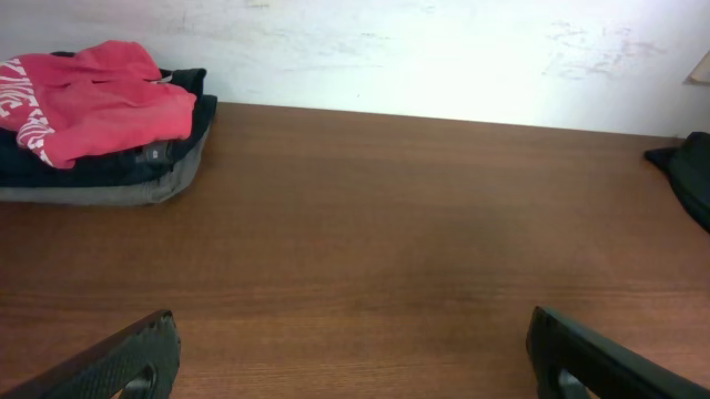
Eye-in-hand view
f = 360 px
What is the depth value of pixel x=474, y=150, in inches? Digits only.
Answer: 26.3
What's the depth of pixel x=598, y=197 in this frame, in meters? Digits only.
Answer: 0.619
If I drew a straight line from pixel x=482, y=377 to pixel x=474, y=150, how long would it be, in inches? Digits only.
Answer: 16.7
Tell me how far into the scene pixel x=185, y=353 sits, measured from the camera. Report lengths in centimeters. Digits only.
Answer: 32.9
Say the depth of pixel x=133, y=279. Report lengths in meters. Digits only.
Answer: 0.373
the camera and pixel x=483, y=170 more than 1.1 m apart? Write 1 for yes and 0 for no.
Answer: 0
